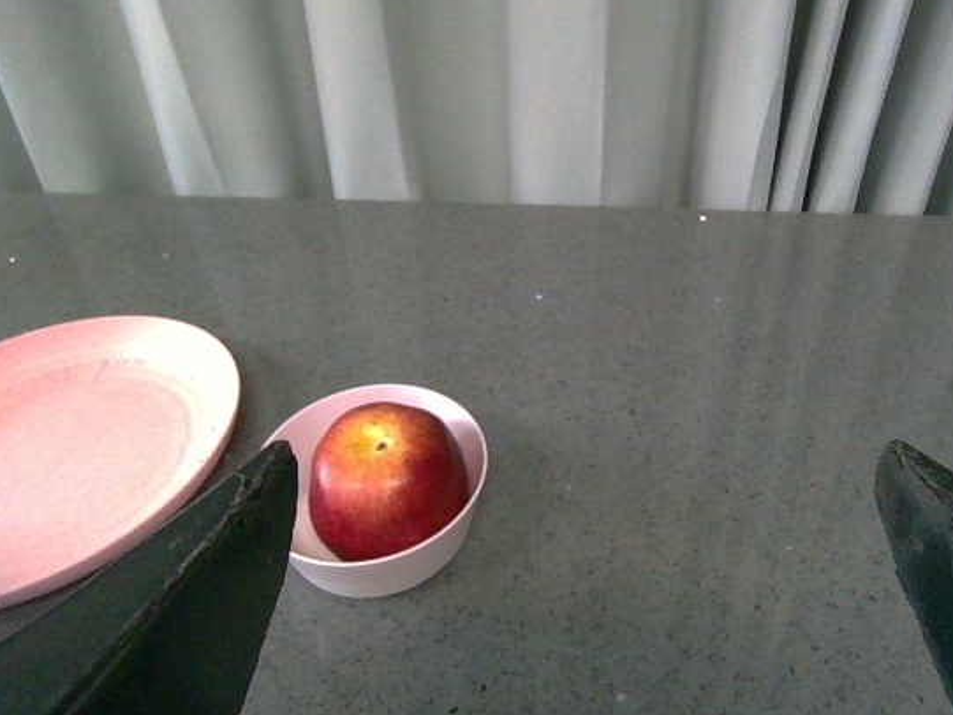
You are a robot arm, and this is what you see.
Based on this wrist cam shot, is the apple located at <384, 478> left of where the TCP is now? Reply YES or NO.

YES.

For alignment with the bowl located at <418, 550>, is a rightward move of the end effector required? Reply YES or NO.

NO.

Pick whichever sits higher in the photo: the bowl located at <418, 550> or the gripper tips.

The gripper tips.

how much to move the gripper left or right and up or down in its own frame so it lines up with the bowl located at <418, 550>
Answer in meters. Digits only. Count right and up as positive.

-0.061, -0.199

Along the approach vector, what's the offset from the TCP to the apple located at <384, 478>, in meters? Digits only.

0.174

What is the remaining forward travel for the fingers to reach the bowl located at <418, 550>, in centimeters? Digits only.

15.4

